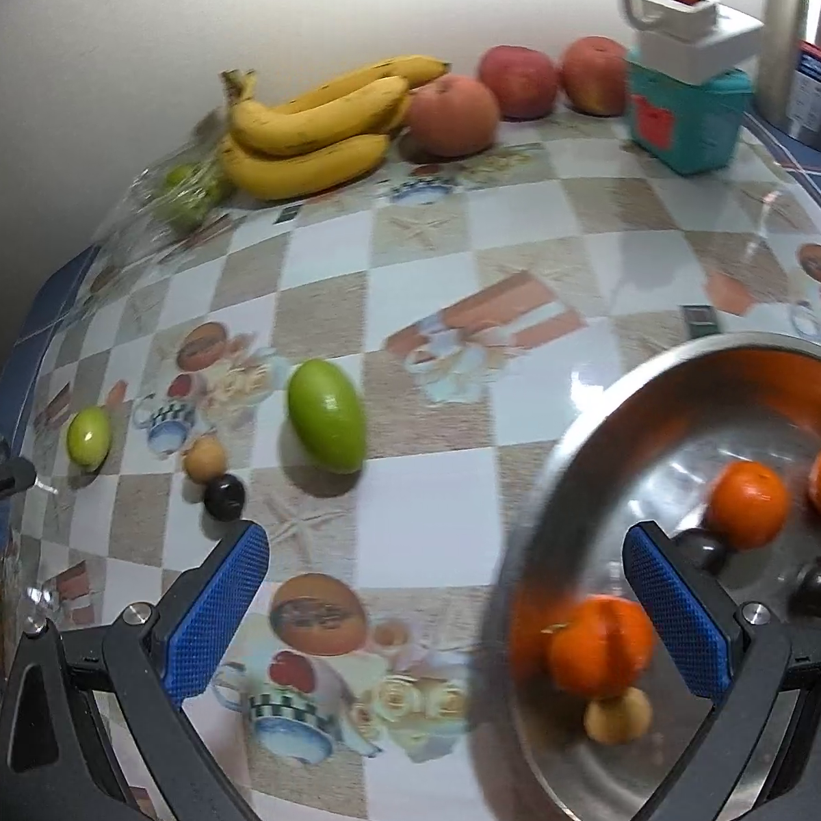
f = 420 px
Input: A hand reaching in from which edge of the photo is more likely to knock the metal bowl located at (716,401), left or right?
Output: right
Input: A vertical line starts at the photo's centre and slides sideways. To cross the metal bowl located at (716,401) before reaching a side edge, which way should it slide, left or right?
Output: right
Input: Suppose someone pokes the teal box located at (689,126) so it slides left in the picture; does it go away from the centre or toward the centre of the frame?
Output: toward the centre
